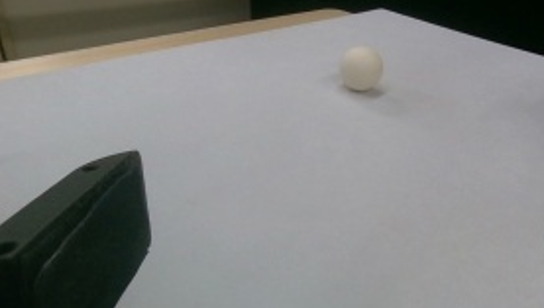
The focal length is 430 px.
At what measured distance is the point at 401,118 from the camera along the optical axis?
346mm

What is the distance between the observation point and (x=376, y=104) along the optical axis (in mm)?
366

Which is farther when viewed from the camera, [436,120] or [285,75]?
[285,75]

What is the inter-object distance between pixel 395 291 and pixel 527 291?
0.07m

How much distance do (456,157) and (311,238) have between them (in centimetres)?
13.9

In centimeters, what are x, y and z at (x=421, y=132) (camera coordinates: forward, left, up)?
(32.6, -11.7, 1.7)

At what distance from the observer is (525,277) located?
0.674ft

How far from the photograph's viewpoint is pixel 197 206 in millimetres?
243

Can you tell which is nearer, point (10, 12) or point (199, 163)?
point (199, 163)

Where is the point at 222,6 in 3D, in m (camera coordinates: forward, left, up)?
(1.767, 0.201, 0.611)

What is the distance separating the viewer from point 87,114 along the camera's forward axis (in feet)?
1.07

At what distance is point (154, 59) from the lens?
424 mm

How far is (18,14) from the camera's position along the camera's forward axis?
1.33 metres

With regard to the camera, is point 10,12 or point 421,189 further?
point 10,12

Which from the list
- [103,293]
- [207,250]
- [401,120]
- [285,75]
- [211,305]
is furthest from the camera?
[285,75]

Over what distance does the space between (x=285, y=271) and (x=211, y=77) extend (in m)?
0.24

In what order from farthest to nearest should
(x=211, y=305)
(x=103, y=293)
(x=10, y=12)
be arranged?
(x=10, y=12)
(x=211, y=305)
(x=103, y=293)

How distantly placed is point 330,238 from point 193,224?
0.07 m

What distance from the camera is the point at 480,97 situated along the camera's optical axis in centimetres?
39.0

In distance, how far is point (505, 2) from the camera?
830mm

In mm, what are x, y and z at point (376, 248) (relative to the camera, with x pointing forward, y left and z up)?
(221, -55, -49)

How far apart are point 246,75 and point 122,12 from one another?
1.29 meters

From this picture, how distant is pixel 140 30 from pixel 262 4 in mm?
479
